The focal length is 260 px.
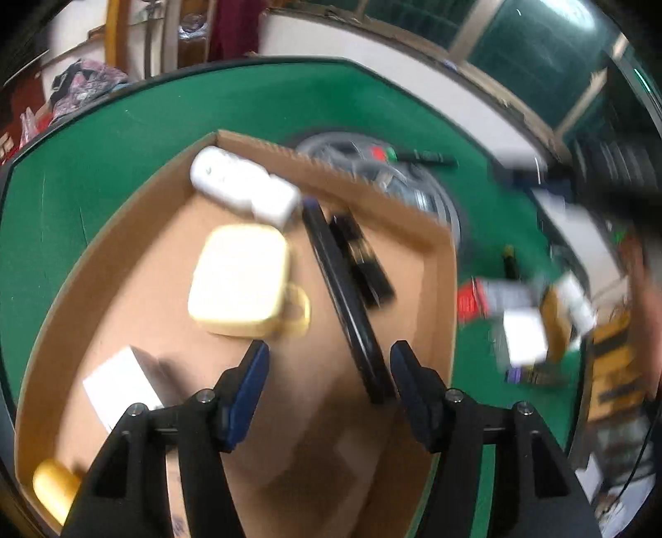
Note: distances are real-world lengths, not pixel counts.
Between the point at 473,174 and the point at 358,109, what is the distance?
0.222m

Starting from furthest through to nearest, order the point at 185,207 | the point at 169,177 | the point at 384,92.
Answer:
the point at 384,92 → the point at 185,207 → the point at 169,177

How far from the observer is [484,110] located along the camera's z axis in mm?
831

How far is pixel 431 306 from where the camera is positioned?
0.565 feet

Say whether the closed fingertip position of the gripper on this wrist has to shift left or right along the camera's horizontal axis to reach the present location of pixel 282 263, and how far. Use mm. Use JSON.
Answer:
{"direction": "left", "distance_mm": 26}

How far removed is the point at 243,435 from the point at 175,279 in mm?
109

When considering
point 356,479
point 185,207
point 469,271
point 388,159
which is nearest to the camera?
point 356,479

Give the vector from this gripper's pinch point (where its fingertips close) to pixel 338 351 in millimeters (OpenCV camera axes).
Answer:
(6, 9, 19)

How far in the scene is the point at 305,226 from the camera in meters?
0.176

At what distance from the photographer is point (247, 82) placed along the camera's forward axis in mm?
308

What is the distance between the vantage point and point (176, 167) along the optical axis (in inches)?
5.42

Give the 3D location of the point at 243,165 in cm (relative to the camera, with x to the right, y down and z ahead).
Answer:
(-5.9, -7.8, 15.6)

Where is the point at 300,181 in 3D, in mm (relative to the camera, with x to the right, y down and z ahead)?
(-22, -75, 183)

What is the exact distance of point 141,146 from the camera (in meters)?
0.188

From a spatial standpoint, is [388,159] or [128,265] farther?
[388,159]

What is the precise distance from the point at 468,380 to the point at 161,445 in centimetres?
20.3

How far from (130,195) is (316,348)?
19.8 centimetres

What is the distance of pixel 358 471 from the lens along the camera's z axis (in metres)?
0.116

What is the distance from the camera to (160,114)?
0.220m

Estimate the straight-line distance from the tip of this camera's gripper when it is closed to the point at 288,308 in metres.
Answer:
0.038

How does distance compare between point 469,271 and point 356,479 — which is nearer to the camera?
point 356,479

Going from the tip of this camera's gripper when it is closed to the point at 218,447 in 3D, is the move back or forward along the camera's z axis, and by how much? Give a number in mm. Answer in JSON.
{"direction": "back", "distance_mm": 69}

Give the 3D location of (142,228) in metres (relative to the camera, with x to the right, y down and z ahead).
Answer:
(-0.118, -0.032, 0.127)

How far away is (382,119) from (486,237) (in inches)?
9.72

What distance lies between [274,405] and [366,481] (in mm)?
73

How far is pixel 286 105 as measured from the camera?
291 mm
